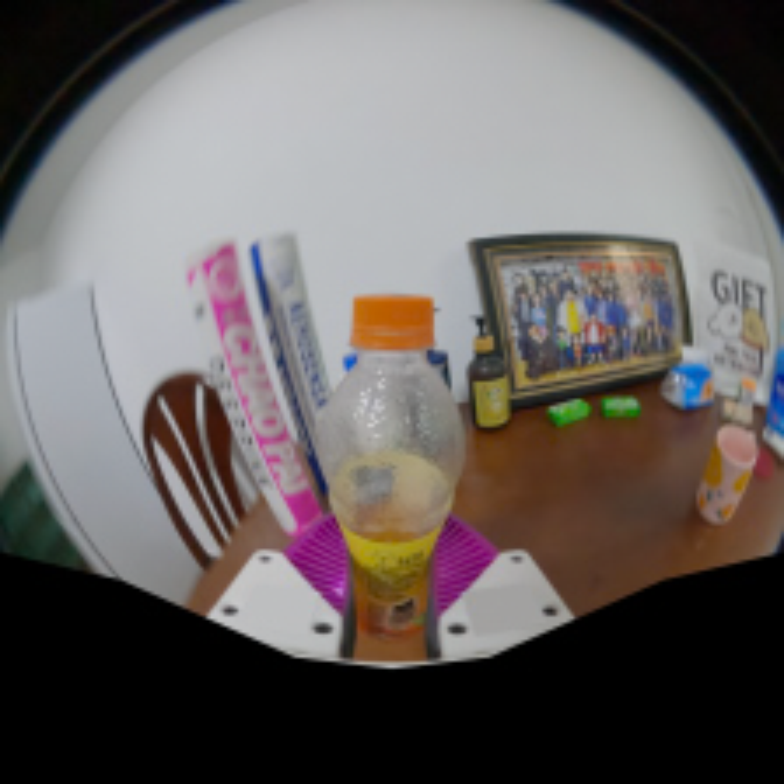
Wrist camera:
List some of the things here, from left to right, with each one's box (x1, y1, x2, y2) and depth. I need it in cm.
1. wooden chair: [144, 374, 259, 567]; 65.3 cm
2. dark pump bottle: [466, 315, 511, 430]; 50.8 cm
3. framed group photo: [469, 234, 690, 406]; 55.5 cm
4. green candy: [546, 399, 592, 427]; 50.4 cm
5. green candy: [602, 396, 640, 416]; 47.6 cm

